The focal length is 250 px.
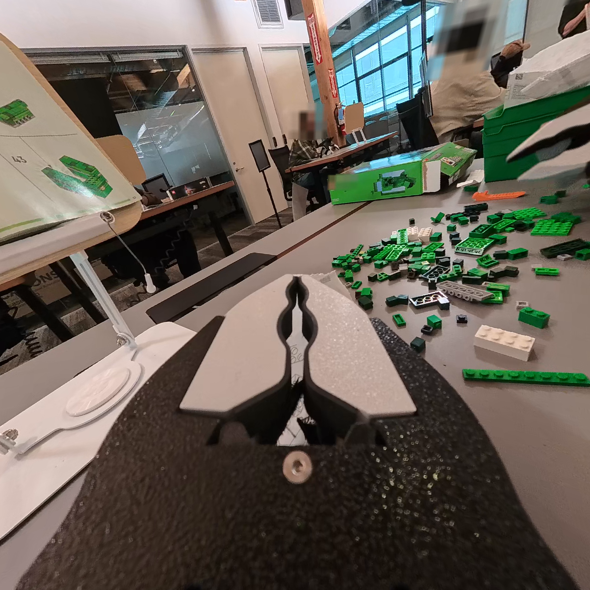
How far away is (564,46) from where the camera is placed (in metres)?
0.391

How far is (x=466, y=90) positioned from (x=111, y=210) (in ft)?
7.222

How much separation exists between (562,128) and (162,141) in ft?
13.509

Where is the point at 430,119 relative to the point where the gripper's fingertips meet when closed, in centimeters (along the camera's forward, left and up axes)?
(157.3, -94.2, 120.7)

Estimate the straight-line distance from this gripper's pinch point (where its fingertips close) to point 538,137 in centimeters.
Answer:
38.6

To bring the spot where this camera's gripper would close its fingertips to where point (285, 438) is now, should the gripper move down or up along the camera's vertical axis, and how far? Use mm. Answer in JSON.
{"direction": "down", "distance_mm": 111}

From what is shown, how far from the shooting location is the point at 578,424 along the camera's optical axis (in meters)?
0.137

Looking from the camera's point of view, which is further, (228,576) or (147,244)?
(147,244)

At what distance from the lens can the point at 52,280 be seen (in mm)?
2964

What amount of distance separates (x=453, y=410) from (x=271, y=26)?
572.9 cm

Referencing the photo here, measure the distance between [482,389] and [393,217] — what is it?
1.379 feet

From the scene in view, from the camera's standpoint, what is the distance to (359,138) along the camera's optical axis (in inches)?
105.82

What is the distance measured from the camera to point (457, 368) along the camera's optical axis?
186 mm

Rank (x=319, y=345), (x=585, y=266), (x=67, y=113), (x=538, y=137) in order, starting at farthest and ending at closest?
1. (x=538, y=137)
2. (x=67, y=113)
3. (x=585, y=266)
4. (x=319, y=345)

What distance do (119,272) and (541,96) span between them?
6.784ft

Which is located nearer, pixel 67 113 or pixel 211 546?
pixel 211 546

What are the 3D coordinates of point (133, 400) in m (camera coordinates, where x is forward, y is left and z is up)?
(0.066, 0.043, -0.028)

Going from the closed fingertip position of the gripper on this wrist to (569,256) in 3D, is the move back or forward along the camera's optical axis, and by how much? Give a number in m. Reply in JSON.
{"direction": "forward", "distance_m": 0.108}

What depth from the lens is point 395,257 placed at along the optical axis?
35.0 centimetres

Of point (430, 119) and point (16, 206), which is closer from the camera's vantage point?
point (16, 206)

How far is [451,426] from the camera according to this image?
60 mm

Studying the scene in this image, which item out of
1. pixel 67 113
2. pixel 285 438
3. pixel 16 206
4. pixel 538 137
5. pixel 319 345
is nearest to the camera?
pixel 319 345

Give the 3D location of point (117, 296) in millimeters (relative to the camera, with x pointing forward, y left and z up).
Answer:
(3039, 2179, -17)

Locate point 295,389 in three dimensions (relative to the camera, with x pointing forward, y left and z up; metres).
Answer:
(0.209, 0.000, -0.080)

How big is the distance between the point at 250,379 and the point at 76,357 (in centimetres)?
44.6

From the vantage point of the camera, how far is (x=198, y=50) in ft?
10.996

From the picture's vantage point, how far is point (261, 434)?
7.06 inches
